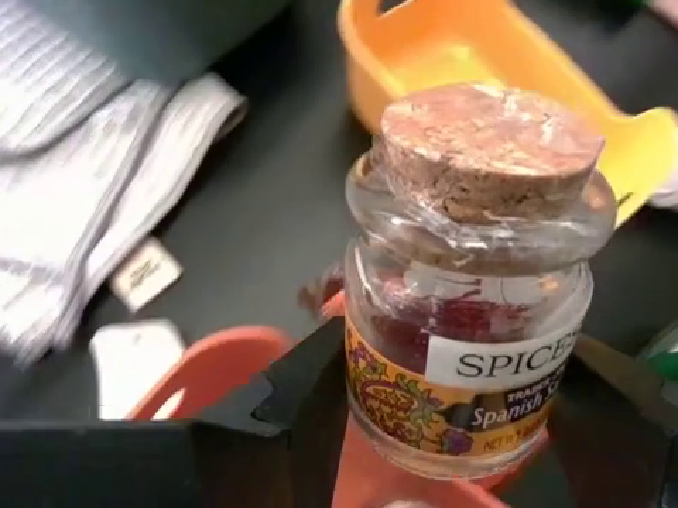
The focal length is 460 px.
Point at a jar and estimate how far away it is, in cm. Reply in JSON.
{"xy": [483, 205], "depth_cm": 5.8}
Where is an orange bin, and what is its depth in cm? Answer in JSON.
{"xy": [427, 44], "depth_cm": 26.5}
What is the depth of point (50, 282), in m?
0.20
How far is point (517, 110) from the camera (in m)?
0.07
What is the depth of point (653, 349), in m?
0.23
